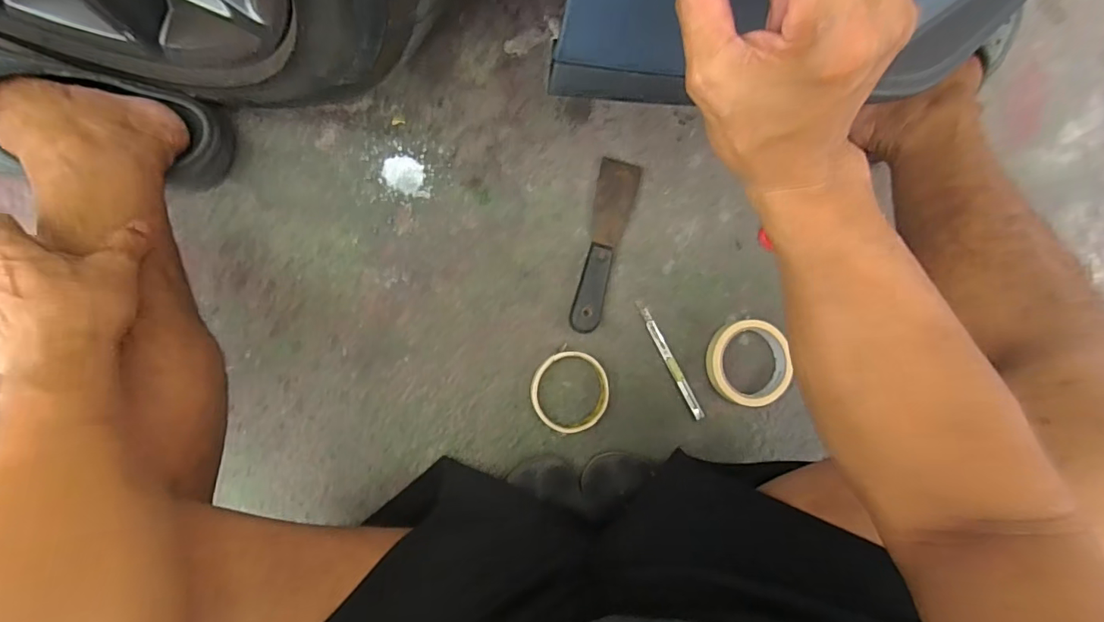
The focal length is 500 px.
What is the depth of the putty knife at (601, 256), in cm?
56.1
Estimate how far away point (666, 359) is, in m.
0.564
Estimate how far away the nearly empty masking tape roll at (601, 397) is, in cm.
54.0
